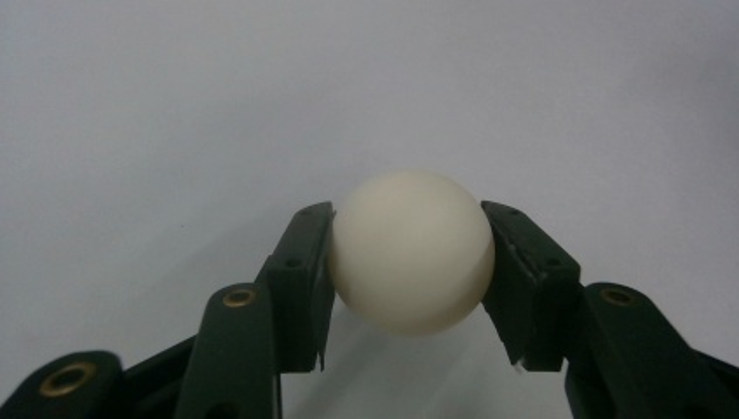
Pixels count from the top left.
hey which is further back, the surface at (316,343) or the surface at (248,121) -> The surface at (248,121).
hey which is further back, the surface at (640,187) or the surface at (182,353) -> The surface at (640,187).
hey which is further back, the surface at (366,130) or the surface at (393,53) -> The surface at (393,53).
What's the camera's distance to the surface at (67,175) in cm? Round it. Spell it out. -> Fourteen centimetres.
